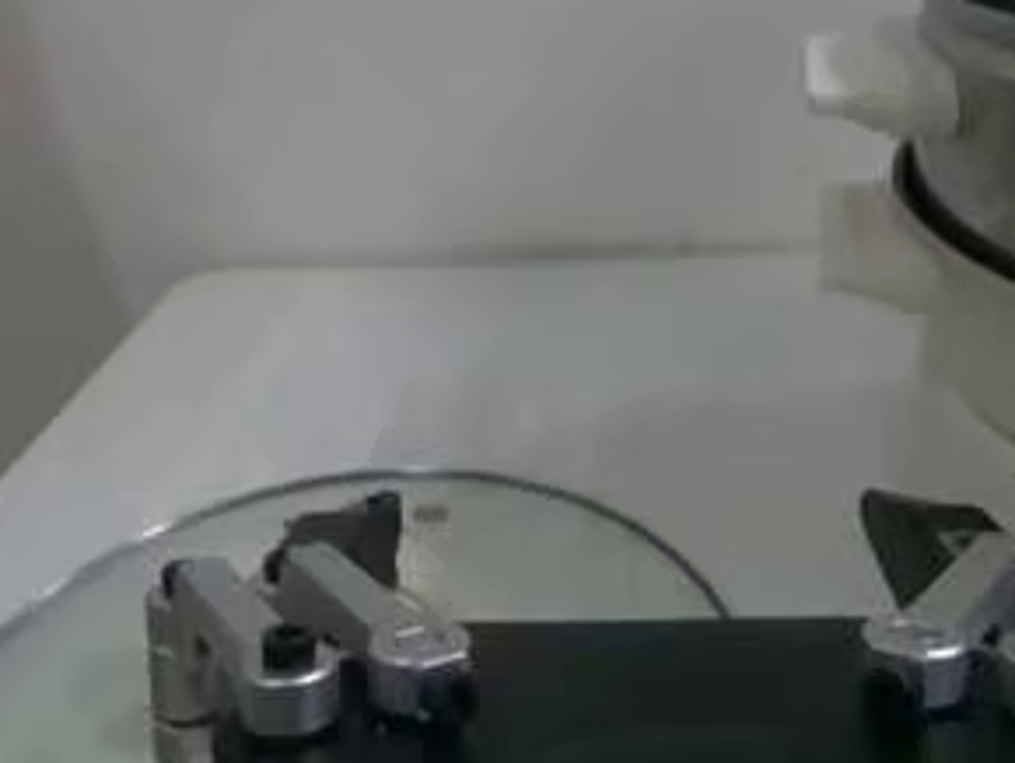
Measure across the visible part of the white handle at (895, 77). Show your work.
Actual span: about 4.5 cm
Opposite edges: (806, 77), (953, 77)
Span in pixels = 953 - 806 = 147 px
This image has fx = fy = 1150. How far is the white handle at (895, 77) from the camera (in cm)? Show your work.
Distance = focal length * actual span / span in pixels = 1150 * 4.5 / 147 = 35.2 cm
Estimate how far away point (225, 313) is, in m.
0.681
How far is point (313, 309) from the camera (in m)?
0.678
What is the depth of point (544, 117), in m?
0.696
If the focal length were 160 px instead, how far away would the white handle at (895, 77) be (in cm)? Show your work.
Distance = focal length * actual span / span in pixels = 160 * 4.5 / 147 = 4.9 cm
